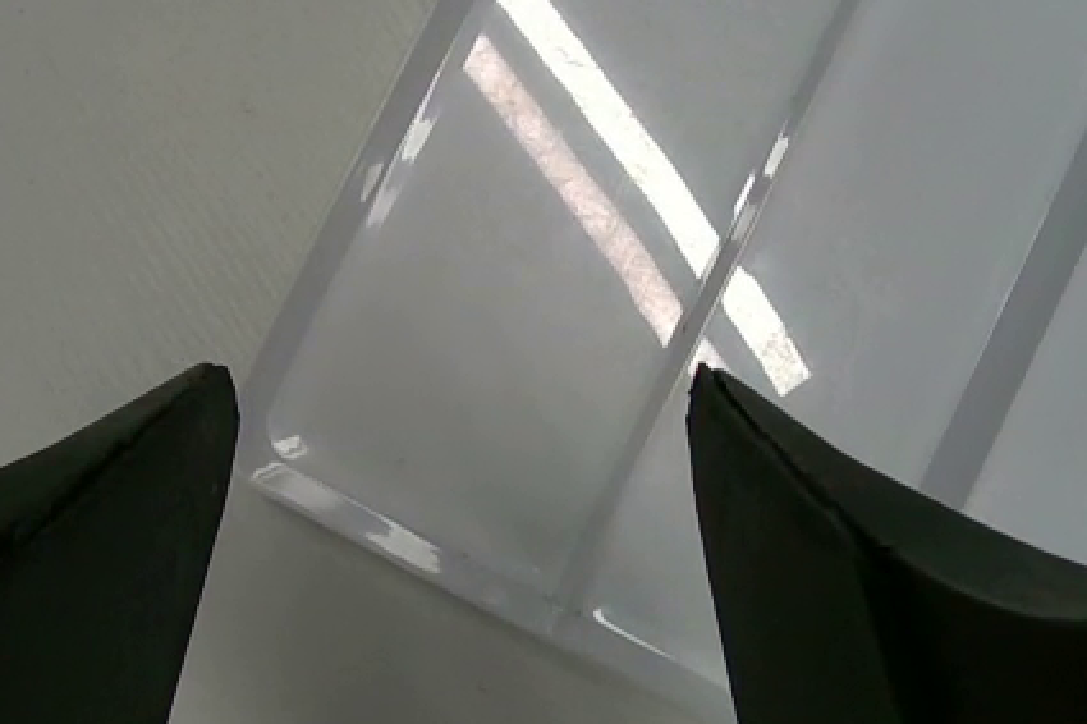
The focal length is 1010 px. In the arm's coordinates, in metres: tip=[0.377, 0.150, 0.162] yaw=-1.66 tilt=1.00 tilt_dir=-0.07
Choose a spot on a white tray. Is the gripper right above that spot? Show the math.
White tray: at (855, 67)
Going straight down, the gripper lands at: (497, 395)
Error right in the picture ~ 0.105 m
Error up in the picture ~ 0.097 m
Picture right, in the arm's axes = (cos(yaw), sin(yaw)) = (cos(-1.66), sin(-1.66)) = (-0.089, -0.996)
Picture up, in the arm's axes = (-sin(yaw), cos(yaw)) = (0.996, -0.089)
Move = error right * picture right + error up * picture up = 0.105 * (-0.089, -0.996) + 0.097 * (0.996, -0.089) = (0.087, -0.113) m
New position = tip + move = (0.377, 0.150) + (0.087, -0.113) = (0.464, 0.037) m
Distance to move = sqrt(0.087**2 + (-0.113)**2) = 0.143 m
Lined up (within 0.02 m)? 0.143 >= 0.02, so no
